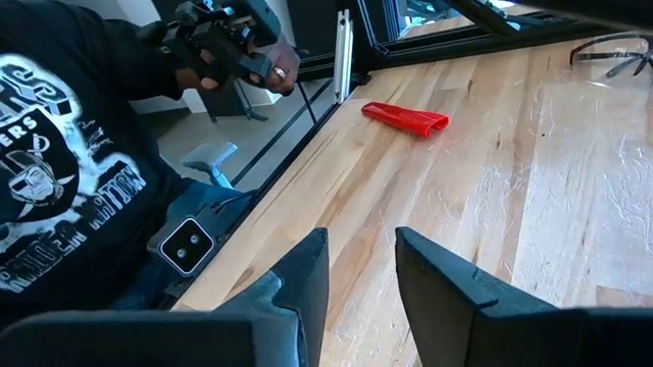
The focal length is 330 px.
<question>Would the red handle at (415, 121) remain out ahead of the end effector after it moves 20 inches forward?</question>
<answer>No.</answer>
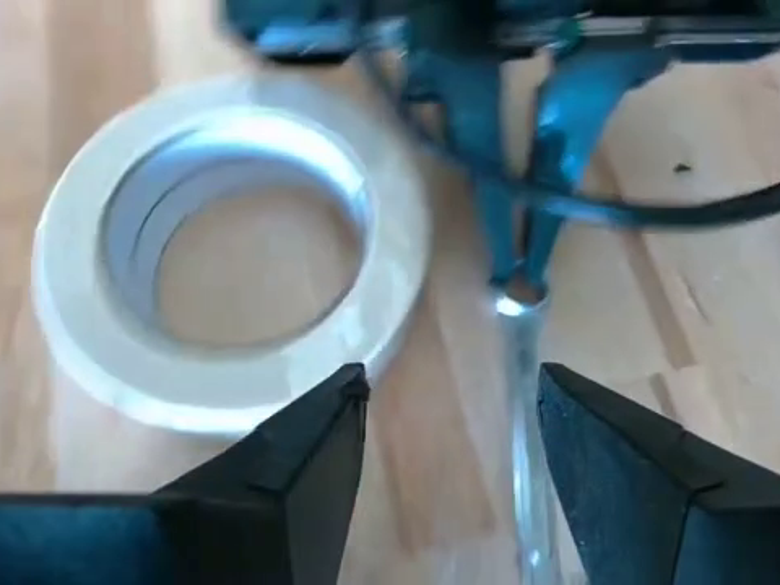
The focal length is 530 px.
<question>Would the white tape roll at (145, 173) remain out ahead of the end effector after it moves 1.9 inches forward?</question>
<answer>Yes.</answer>
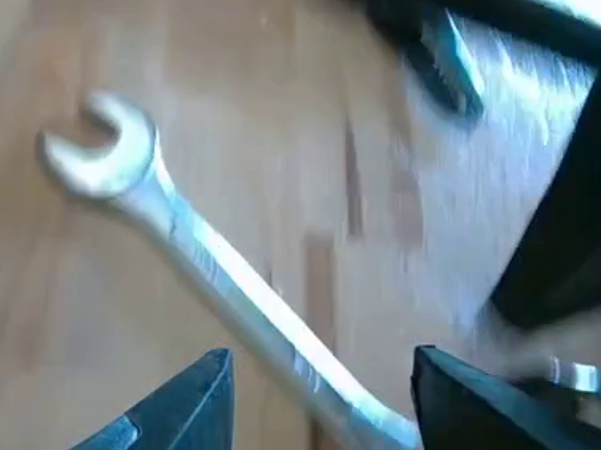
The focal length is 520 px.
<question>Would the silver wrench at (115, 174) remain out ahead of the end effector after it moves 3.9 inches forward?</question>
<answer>No.</answer>
